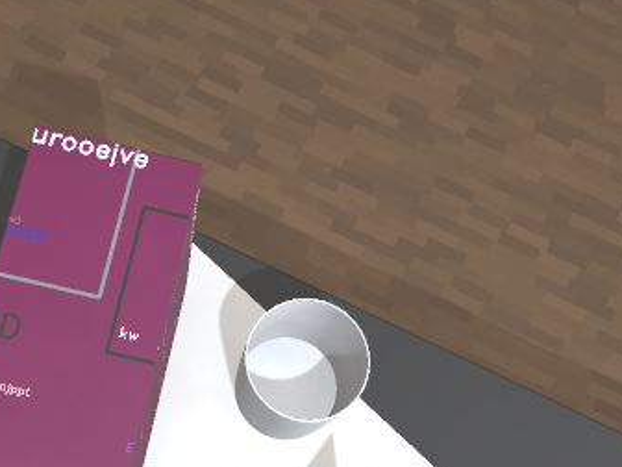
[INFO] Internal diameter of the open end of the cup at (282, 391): 75mm
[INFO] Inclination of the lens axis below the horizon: 69 deg
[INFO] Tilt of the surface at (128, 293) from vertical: 90 deg
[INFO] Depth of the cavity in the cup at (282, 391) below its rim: 97mm
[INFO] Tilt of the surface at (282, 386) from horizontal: 0 deg
